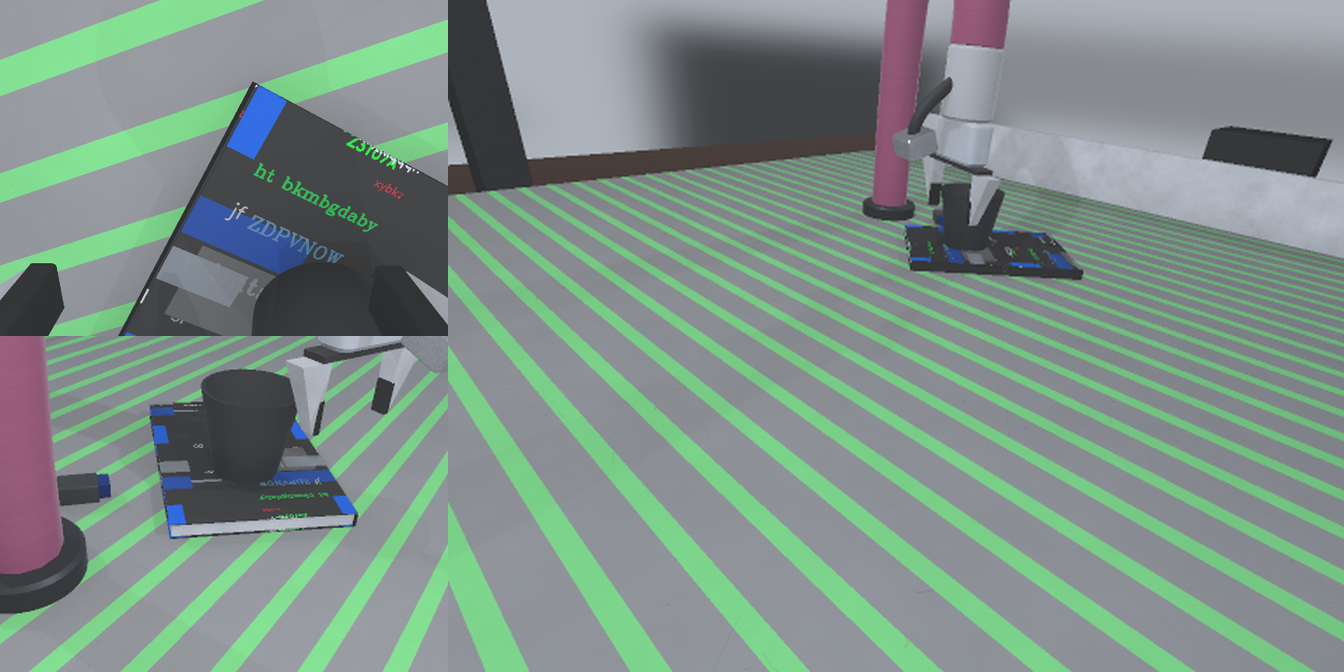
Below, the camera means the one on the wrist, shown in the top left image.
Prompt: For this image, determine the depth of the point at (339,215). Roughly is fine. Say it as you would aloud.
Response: Fifteen centimetres

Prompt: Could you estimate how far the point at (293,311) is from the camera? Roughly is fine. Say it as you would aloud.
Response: Thirteen centimetres

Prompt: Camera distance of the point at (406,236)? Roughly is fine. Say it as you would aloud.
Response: Fifteen centimetres

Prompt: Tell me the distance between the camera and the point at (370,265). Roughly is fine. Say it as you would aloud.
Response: Sixteen centimetres

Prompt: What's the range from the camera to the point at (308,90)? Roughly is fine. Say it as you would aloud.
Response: Fifteen centimetres

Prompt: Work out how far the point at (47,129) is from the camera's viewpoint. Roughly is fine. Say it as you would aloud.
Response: Fifteen centimetres

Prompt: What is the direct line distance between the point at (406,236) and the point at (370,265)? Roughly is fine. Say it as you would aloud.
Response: Two centimetres

